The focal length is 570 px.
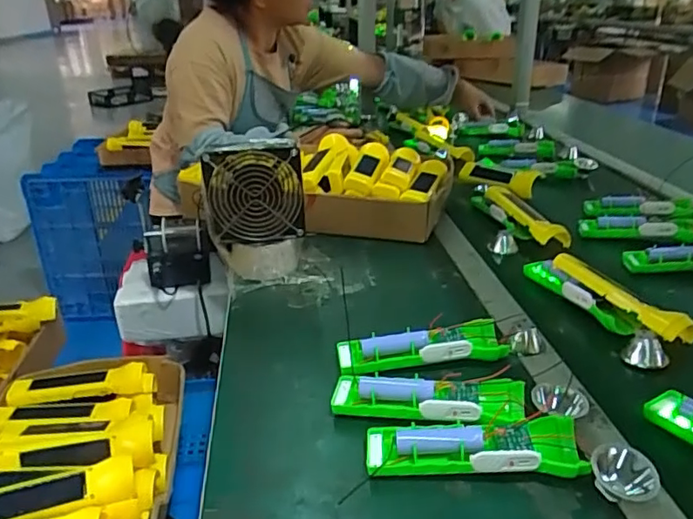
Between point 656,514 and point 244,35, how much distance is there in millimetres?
1121

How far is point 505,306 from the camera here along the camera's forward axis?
0.653 metres

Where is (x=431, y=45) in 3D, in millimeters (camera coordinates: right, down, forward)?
(352, -881, 2332)

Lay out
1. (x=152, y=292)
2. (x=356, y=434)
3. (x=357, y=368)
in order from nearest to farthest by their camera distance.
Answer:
(x=356, y=434) → (x=357, y=368) → (x=152, y=292)

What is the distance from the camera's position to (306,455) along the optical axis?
18.20 inches

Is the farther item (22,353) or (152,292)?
(152,292)

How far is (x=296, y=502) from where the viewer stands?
0.418m

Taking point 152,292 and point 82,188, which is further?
point 82,188

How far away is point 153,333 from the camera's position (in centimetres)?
107.3

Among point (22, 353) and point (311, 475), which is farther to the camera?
point (22, 353)

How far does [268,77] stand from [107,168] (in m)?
0.878

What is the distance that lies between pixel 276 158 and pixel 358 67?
0.870 meters

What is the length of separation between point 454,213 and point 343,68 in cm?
54.3

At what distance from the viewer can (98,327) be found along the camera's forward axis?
6.601 ft

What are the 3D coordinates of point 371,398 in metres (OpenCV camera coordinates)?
(0.022, 0.121, 0.493)

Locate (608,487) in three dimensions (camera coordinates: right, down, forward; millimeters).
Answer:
(190, 165, 411)

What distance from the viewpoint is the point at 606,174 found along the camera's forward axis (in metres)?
1.114

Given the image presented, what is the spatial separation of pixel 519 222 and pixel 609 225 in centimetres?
13.0

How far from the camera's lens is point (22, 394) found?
70.8cm

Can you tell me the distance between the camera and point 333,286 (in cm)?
70.5

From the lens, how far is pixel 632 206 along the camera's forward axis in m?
0.899

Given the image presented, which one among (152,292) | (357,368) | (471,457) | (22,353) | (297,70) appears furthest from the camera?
(297,70)

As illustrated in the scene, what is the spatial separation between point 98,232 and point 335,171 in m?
1.329
